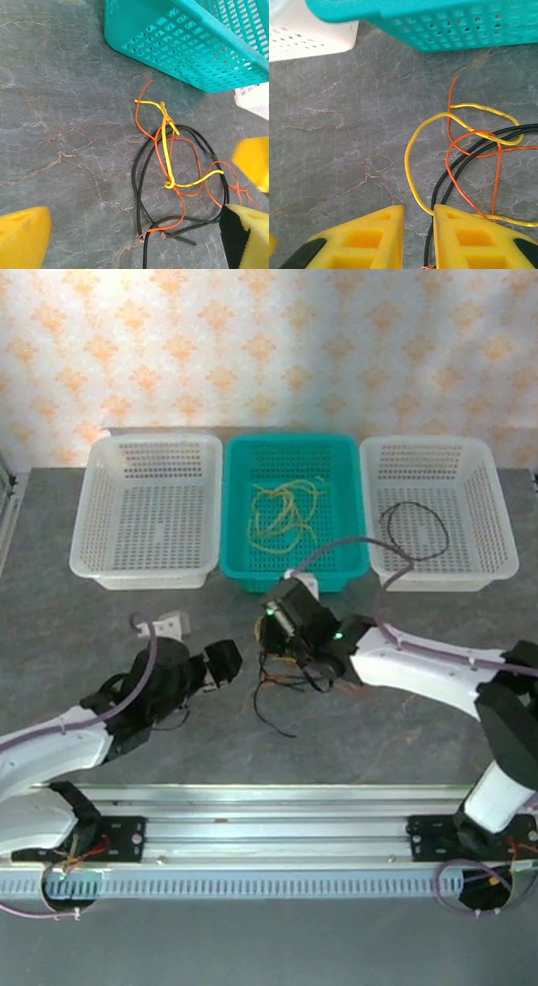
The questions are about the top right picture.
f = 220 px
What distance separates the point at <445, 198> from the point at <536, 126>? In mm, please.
92 mm
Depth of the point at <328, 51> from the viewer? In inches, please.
10 in
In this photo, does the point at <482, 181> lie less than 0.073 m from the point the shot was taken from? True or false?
false
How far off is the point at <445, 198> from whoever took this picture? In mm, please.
181 mm
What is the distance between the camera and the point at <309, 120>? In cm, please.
27 cm
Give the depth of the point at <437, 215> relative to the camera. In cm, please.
8 cm
